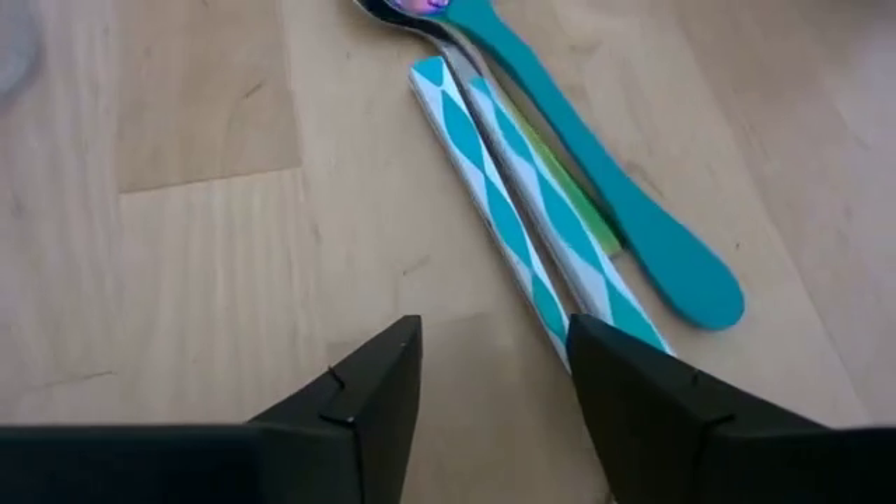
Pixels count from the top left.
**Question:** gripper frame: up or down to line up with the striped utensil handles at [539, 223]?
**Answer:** Shift up.

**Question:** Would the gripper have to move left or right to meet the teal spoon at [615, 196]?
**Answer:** From what I can see, right.

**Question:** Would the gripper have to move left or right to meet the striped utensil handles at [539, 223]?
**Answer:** From what I can see, right.

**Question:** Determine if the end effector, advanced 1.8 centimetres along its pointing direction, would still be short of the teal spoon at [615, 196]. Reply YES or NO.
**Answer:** YES

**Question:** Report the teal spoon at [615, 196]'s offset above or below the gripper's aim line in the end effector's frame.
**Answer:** You'd move 26 millimetres up.

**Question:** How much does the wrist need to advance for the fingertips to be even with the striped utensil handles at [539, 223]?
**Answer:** Roughly 20 millimetres ahead of the tips.

